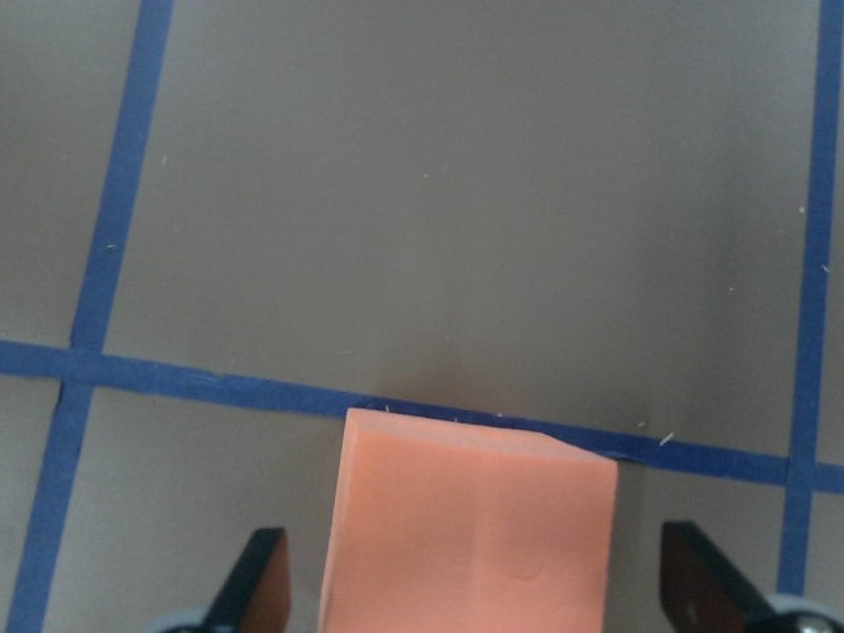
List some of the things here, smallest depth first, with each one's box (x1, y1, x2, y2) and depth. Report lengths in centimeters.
- orange block: [319, 409, 617, 633]; 13.1 cm
- blue tape: [7, 0, 173, 633]; 18.1 cm
- blue tape: [0, 340, 787, 485]; 18.2 cm
- blue tape: [778, 0, 844, 595]; 20.9 cm

